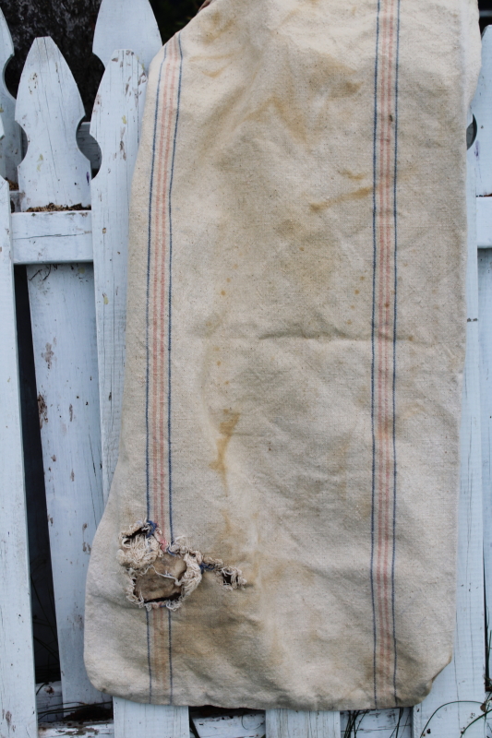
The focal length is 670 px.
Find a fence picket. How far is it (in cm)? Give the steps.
Location: (65, 348)
Endpoints: (46, 39), (78, 698)
Apparent span = √((78 - 46)² + (698 - 39)²) = 660 px
Physical span ≈ 85.0 cm
Distance from the camera = focal length · physical span / apparent span = 670 · 85.0 / 660 = 86.3 cm
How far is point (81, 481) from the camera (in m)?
0.874
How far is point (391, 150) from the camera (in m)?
0.787
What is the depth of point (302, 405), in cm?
80.6
